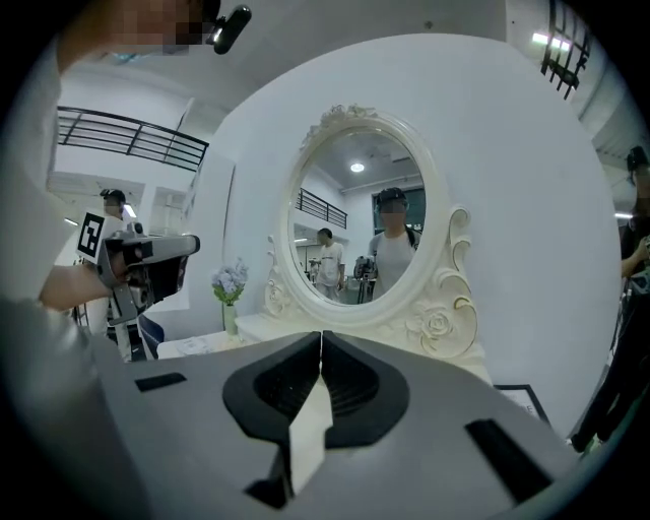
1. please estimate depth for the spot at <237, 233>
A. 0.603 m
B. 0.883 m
B.
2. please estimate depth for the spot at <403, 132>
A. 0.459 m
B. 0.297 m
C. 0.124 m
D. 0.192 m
B.
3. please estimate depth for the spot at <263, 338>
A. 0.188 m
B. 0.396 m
B.
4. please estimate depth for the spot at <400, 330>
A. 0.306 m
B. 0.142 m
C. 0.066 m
A.
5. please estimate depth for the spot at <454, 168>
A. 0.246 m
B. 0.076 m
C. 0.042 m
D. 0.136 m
A.
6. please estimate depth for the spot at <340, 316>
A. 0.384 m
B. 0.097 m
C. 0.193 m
A.
